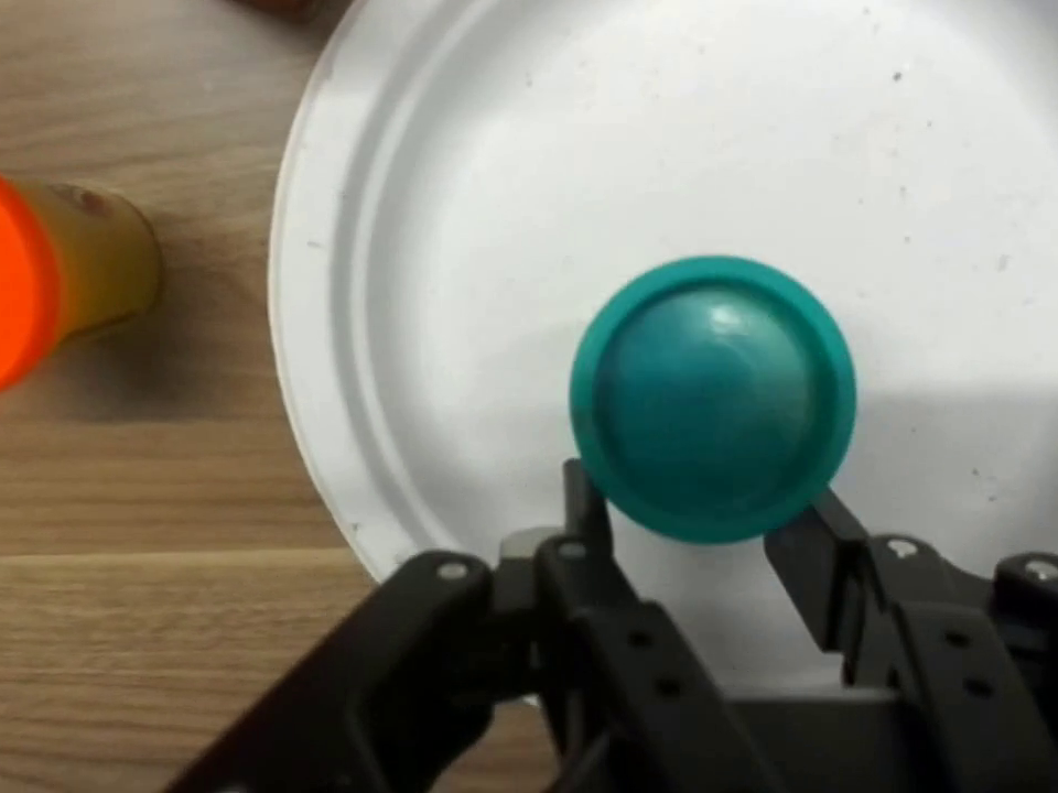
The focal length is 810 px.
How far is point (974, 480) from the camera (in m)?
0.19
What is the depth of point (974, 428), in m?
0.19
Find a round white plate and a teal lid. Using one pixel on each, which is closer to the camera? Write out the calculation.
Round white plate: at (967, 155), depth ≈ 17.7 cm
Teal lid: at (712, 389), depth ≈ 14.0 cm
Compare the depths: 14.0 < 17.7
Answer: teal lid
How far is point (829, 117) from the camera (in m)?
0.18
